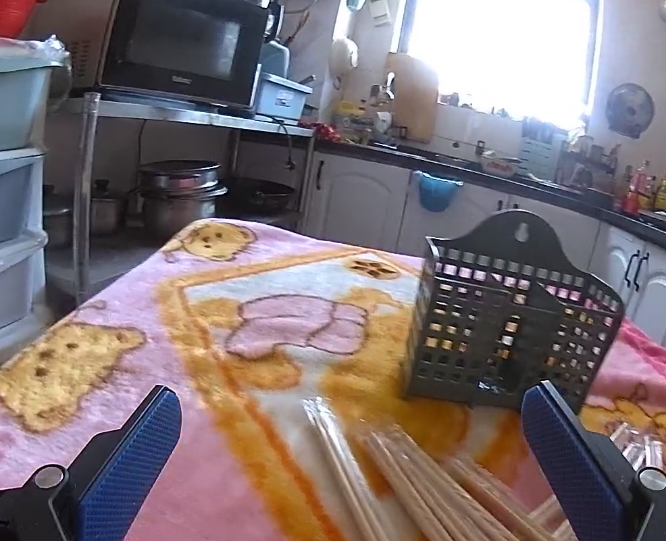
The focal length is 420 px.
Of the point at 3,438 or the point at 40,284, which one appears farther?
the point at 40,284

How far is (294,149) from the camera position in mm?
1720

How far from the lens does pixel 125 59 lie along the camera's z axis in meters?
0.659

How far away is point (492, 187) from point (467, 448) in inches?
57.40

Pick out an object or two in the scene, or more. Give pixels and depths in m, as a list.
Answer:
- microwave [177, 38]: 0.727 m
- dark green perforated utensil holder [508, 322]: 0.302 m
- pink blanket-covered table [30, 448]: 0.190 m

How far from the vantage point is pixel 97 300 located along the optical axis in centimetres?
38.7

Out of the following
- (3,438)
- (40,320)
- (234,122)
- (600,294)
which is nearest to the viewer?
(3,438)

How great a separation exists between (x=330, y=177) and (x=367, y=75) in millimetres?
768

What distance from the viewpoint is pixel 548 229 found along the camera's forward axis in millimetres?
347

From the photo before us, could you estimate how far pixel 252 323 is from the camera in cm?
40.9

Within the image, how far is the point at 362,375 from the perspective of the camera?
0.352 meters

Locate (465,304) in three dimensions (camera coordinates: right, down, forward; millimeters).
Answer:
(99, 26, 301)

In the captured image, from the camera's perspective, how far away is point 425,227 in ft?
5.460

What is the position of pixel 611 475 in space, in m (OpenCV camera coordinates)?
(0.055, 0.041, 0.062)

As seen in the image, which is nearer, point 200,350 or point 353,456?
point 353,456

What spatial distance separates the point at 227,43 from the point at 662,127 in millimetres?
2183

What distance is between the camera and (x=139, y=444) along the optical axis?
8.2 cm

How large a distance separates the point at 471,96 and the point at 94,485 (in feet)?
7.744
